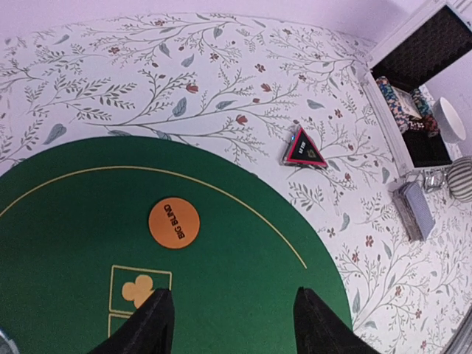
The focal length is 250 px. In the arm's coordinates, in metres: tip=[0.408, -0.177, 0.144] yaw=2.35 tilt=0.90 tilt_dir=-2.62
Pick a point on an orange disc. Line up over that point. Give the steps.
Orange disc: at (174, 219)
Where the gripper would land: (189, 287)
Gap right in the image ≈ -0.017 m
Gap up in the image ≈ 0.063 m
Image right, in the arm's axes = (cos(yaw), sin(yaw)) = (cos(2.35), sin(2.35)) = (-0.703, 0.711)
Image up, in the arm's axes = (-sin(yaw), cos(yaw)) = (-0.711, -0.703)
Move = gap right × image right + gap up × image up = -0.017 × (-0.703, 0.711) + 0.063 × (-0.711, -0.703) = (-0.033, -0.056) m
Target = tip + move = (0.408, -0.177) + (-0.033, -0.056) = (0.375, -0.233) m
Distance to move = √((-0.033)² + (-0.056)²) = 0.065 m
Lined up to begin with (within 0.02 m)? 0.065 ≥ 0.02, so no
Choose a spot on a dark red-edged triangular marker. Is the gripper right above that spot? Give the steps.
Dark red-edged triangular marker: at (304, 151)
Where the gripper would land: (189, 287)
Gap right in the image ≈ 0.131 m
Gap up in the image ≈ 0.156 m
Image right, in the arm's axes = (cos(yaw), sin(yaw)) = (cos(2.35), sin(2.35)) = (-0.703, 0.711)
Image up, in the arm's axes = (-sin(yaw), cos(yaw)) = (-0.711, -0.703)
Move = gap right × image right + gap up × image up = 0.131 × (-0.703, 0.711) + 0.156 × (-0.711, -0.703) = (-0.203, -0.017) m
Target = tip + move = (0.408, -0.177) + (-0.203, -0.017) = (0.205, -0.194) m
Distance to move = √((-0.203)² + (-0.017)²) = 0.204 m
Lined up (within 0.02 m)? 0.204 ≥ 0.02, so no
